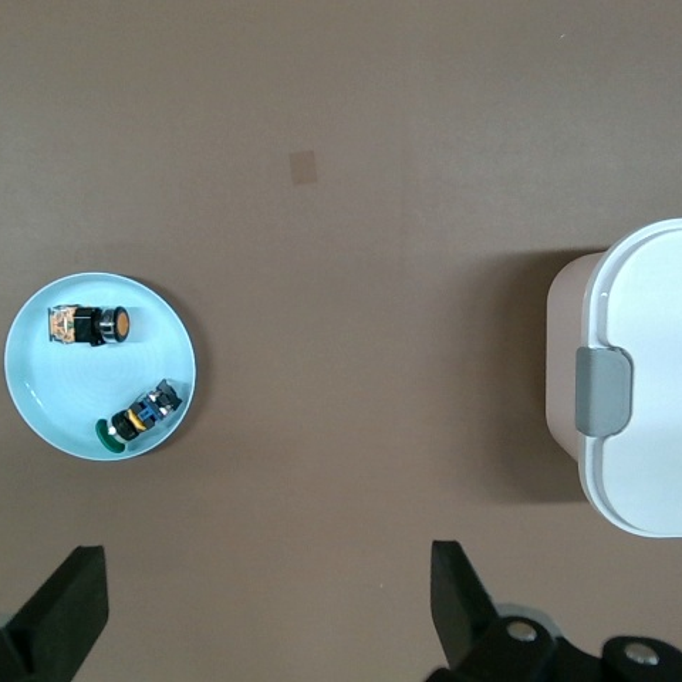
What is the separation between the fingertips and the light blue plate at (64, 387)? Answer in inches. Digits only.

17.6

